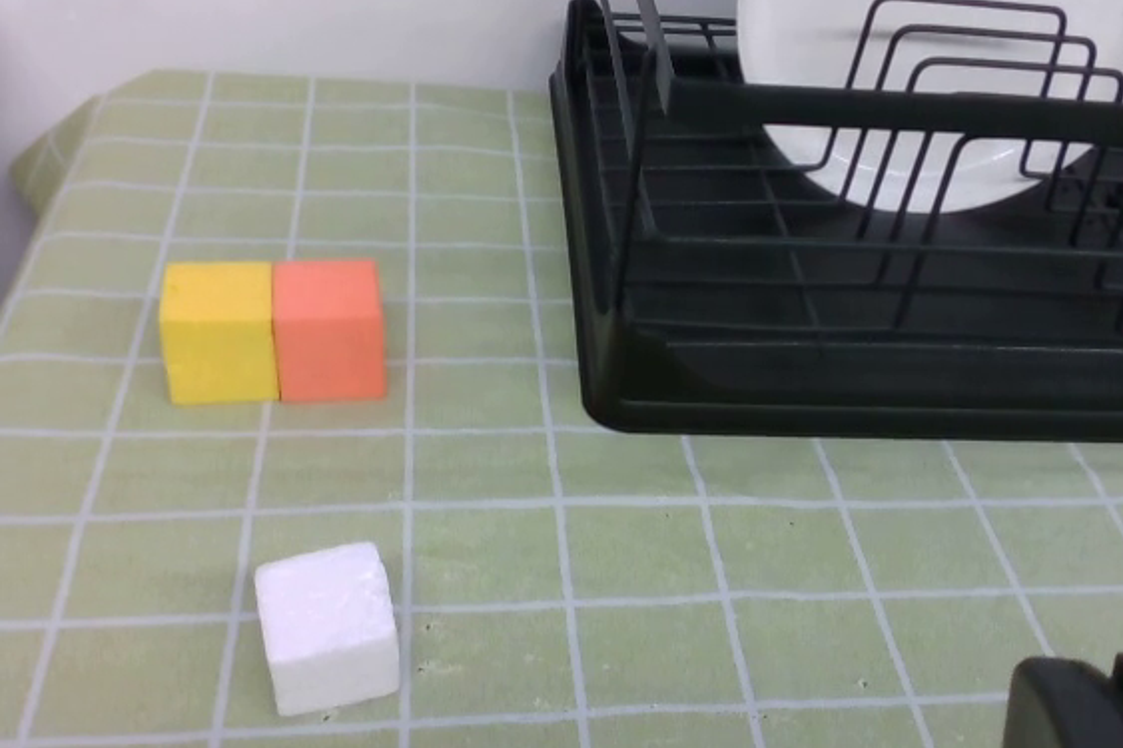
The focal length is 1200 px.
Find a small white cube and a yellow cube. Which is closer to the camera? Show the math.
Small white cube: pixel (330, 627), depth: about 31.5 cm
Yellow cube: pixel (216, 332), depth: about 40.5 cm
Compare the depths: 31.5 < 40.5
Closer: small white cube
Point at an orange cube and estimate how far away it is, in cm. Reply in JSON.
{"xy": [330, 328], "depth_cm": 41.1}
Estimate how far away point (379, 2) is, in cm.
61.5
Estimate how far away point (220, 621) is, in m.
0.351
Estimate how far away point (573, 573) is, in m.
0.376
